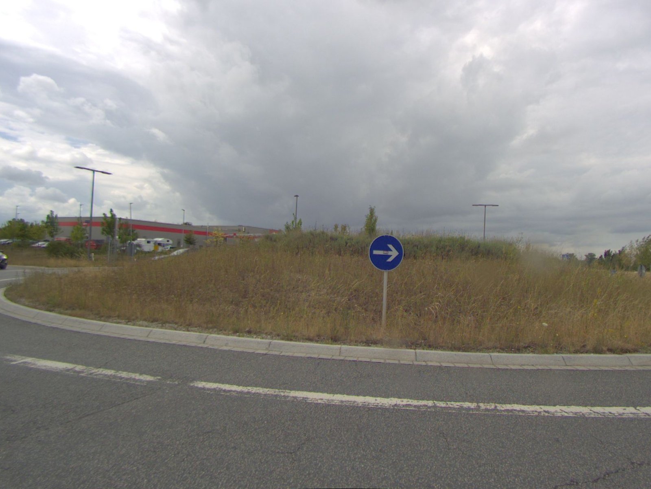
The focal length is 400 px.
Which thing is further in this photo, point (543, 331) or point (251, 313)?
point (251, 313)

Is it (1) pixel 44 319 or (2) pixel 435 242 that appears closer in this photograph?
(1) pixel 44 319

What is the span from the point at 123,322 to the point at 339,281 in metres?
4.40

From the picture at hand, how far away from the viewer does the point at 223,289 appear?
9.06m

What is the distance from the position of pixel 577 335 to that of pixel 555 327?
37 cm

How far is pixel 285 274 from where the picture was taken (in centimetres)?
997

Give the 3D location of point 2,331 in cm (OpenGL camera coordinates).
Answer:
(-509, -132, -662)

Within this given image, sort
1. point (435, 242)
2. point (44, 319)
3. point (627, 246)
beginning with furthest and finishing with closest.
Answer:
point (627, 246) > point (435, 242) > point (44, 319)

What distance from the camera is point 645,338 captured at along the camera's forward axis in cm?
617

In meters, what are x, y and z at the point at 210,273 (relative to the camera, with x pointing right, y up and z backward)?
(-3.15, -0.76, -11.27)

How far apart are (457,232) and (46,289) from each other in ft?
39.2

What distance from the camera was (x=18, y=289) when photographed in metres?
10.8

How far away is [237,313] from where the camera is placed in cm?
781

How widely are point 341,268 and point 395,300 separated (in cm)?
278

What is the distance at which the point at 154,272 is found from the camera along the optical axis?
1235cm

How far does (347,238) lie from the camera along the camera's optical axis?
44.4 ft

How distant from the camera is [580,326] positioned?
6.48 meters

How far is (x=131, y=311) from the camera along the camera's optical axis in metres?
7.84

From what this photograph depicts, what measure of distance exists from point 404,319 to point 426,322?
0.85 metres

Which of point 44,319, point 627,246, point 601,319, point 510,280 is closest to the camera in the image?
point 44,319

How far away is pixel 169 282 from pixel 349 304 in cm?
485

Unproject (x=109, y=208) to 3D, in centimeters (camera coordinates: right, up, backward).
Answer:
(-3085, 494, -5927)

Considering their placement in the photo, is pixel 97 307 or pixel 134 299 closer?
pixel 97 307
